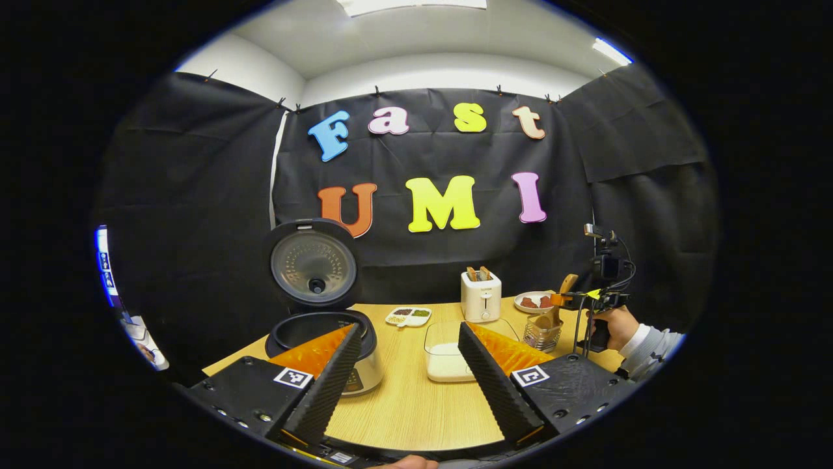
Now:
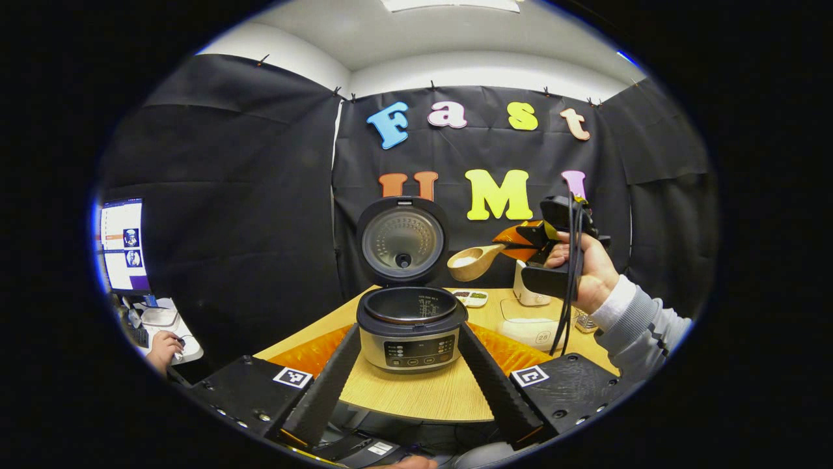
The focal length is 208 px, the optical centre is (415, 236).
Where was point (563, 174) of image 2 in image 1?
[514, 177]
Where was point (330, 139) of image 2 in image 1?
[271, 153]
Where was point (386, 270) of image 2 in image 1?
[302, 296]
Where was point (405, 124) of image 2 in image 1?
[345, 133]
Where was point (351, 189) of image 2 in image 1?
[290, 206]
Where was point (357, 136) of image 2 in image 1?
[298, 149]
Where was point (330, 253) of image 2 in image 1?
hidden
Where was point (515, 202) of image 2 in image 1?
[460, 210]
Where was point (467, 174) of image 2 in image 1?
[408, 184]
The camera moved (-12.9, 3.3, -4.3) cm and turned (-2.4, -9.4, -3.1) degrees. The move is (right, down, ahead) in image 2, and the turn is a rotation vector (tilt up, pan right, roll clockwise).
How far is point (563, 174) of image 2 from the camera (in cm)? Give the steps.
In image 1: (514, 177)
Lens distortion: too large to triangulate
Depth by eye: about 83.7 cm
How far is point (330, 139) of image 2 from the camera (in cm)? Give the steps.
In image 1: (271, 153)
Lens distortion: too large to triangulate
Depth by eye: about 102.0 cm
